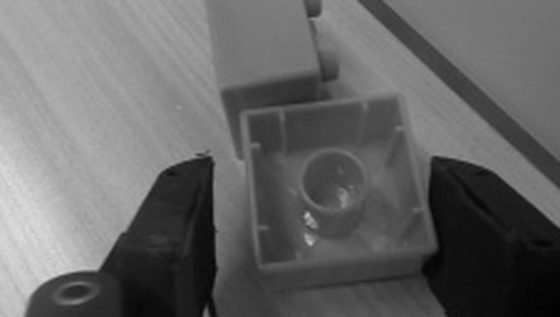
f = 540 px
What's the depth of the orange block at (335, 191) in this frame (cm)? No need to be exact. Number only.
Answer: 9
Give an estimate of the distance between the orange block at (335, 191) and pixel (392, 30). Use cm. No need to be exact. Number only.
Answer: 6
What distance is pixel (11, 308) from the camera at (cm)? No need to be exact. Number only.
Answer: 11
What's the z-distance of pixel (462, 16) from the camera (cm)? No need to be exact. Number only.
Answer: 11
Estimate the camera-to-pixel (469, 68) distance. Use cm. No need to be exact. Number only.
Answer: 11
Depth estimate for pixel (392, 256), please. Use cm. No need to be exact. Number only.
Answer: 8
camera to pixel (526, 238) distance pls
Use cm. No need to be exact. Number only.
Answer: 7
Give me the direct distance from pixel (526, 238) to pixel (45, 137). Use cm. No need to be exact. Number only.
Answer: 11
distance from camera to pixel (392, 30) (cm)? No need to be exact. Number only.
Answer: 14
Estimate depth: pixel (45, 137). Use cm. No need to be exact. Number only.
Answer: 13
